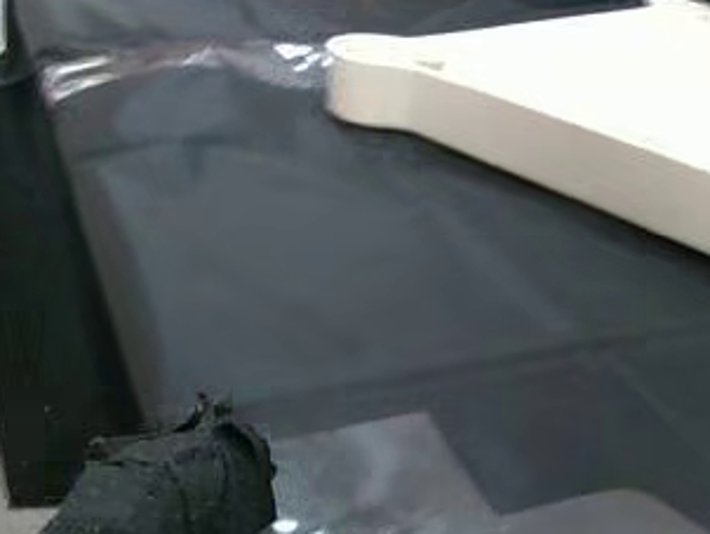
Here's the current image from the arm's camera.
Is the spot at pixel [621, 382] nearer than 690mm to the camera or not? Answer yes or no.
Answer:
Yes
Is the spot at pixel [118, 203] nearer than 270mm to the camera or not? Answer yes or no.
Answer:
No
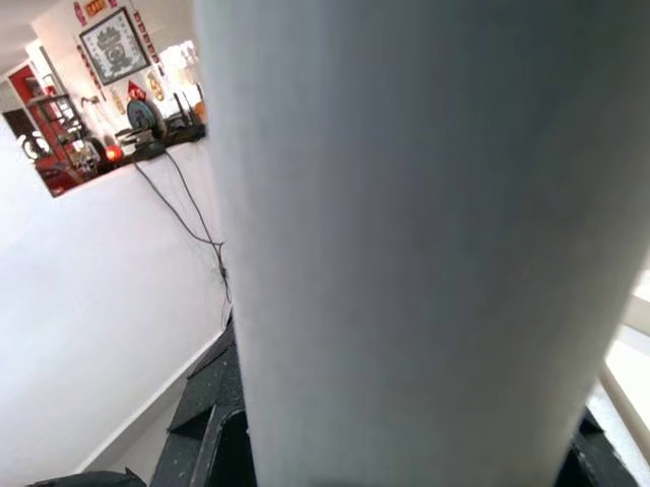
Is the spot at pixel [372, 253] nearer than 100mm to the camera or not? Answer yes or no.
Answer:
Yes
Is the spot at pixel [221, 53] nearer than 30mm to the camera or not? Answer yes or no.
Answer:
No
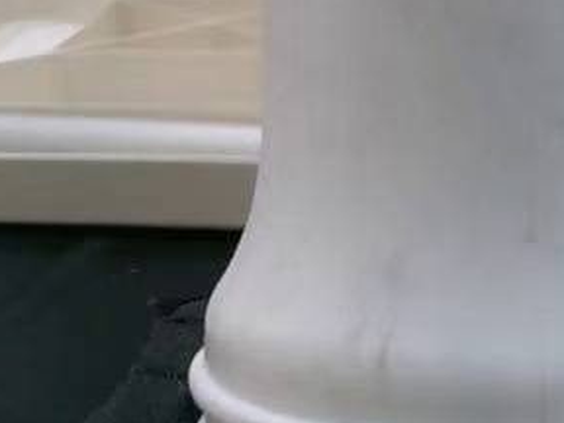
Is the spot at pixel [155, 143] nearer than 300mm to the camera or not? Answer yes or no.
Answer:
No
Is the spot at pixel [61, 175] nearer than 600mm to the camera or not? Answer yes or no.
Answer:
Yes
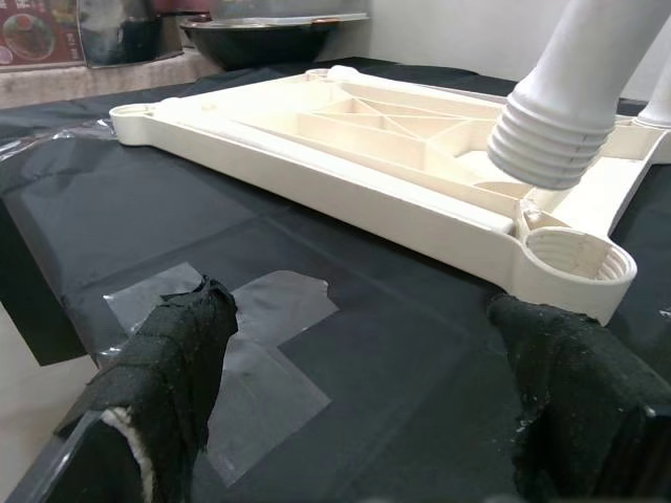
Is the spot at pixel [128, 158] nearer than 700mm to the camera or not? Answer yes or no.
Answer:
Yes
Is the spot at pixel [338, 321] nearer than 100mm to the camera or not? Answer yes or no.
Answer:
No
